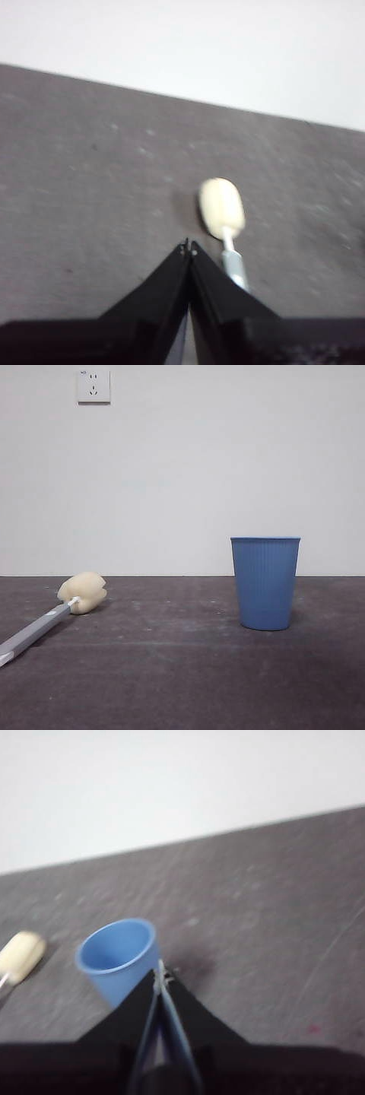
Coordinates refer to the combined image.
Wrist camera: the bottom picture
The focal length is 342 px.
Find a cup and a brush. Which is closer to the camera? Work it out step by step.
Cup: pixel (117, 957), depth: about 39.4 cm
Brush: pixel (3, 976), depth: about 52.3 cm
Depths: 39.4 < 52.3
Closer to the camera: cup
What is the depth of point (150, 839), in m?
0.829
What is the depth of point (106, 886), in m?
0.728
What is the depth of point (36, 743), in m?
0.757
